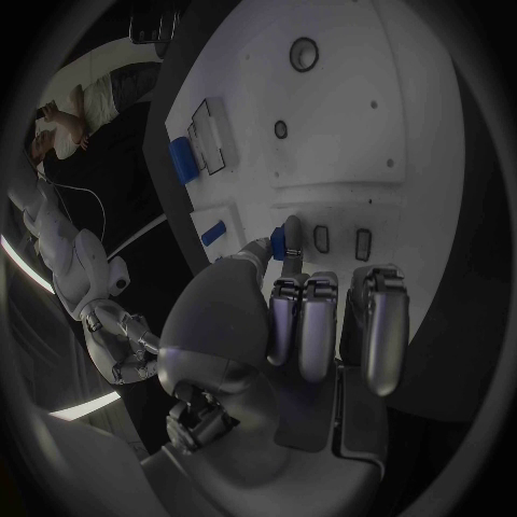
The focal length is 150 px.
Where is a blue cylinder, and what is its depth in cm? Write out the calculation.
Position in the image: (220, 228)
Edge pixels: (202, 242), (224, 225)
Apparent size = √((224 - 202)² + (242 - 225)²) = 28 px
Real size ≈ 4.0 cm
Distance from the camera = focal length × real size / apparent size = 150 × 4.0 / 28 = 21.4 cm
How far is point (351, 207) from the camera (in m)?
0.096
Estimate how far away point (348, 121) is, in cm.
6.7
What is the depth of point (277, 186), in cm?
13.1
